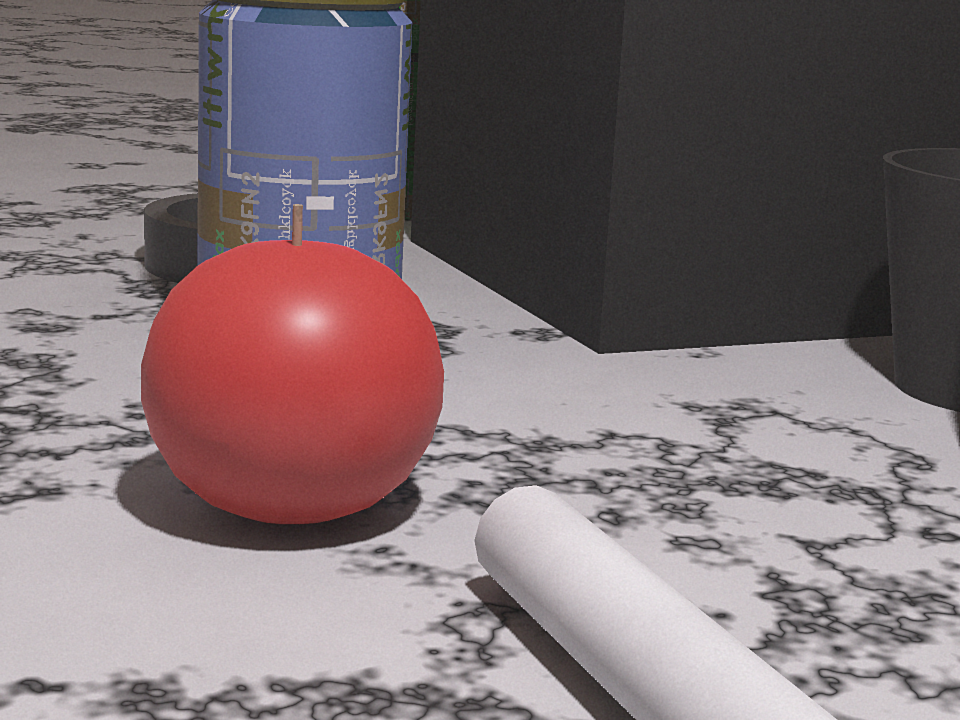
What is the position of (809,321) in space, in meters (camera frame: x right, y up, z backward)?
(0.127, 0.015, -0.631)

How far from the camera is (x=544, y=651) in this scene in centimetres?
35.8

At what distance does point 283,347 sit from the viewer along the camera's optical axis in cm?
38.5

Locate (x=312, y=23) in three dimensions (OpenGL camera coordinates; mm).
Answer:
(-55, 111, -537)

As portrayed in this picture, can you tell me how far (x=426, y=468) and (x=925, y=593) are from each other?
0.474 ft

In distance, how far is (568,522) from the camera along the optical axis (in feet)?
1.19

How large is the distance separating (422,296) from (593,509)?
0.24 meters

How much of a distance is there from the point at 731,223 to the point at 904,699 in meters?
0.29

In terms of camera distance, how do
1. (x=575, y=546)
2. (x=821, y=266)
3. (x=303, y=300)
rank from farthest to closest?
1. (x=821, y=266)
2. (x=303, y=300)
3. (x=575, y=546)

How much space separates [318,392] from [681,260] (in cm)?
24.7

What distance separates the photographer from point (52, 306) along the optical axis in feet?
2.04

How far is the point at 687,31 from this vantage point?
576 millimetres

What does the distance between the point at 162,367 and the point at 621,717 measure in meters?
0.14

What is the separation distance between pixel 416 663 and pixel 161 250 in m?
0.36

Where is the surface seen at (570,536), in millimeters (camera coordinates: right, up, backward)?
(20, -39, -357)

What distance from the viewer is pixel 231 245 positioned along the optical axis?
0.56 metres

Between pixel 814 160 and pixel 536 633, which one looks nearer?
pixel 536 633

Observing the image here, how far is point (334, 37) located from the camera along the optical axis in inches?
21.22

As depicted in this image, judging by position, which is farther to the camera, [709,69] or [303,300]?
[709,69]

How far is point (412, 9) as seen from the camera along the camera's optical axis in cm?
79.6

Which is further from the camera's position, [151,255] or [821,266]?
[151,255]

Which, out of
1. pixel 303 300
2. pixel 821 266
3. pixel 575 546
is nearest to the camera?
pixel 575 546

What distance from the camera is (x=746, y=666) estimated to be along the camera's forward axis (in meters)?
0.30
